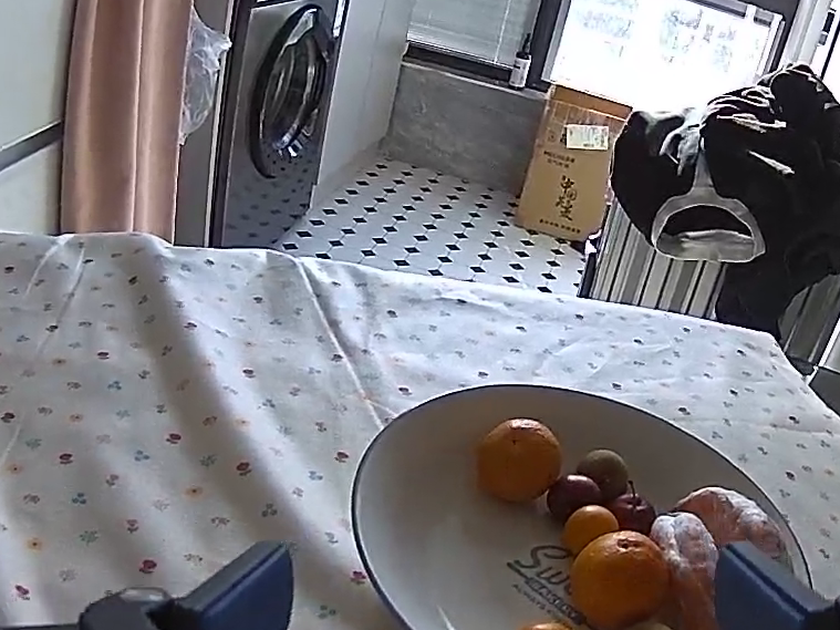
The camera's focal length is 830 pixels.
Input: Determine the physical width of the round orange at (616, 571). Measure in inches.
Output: Maybe 1.7 inches.
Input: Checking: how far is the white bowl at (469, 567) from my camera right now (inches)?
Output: The camera is 14.0 inches from the white bowl at (469, 567).
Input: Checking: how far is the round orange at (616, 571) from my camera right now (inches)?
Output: Roughly 13.1 inches.
